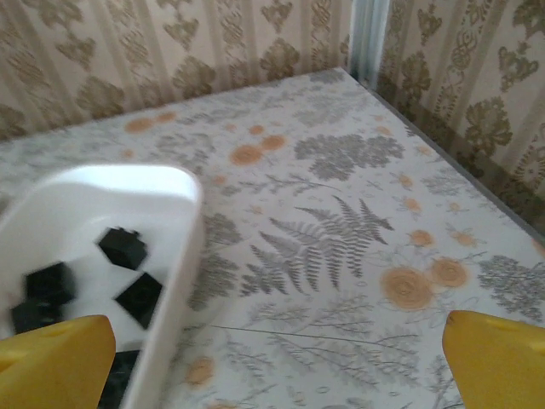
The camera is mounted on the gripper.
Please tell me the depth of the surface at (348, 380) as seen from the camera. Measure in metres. It's 0.229 metres away.
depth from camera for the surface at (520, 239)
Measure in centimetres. The camera is 29.9 centimetres from the surface at (520, 239).
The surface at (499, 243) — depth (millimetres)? It's 299 millimetres away.
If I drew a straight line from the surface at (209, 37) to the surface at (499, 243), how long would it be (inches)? Estimated: 17.7 inches.
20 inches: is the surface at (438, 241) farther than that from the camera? no
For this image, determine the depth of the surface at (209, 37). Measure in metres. The camera is 0.483 metres from the surface at (209, 37).
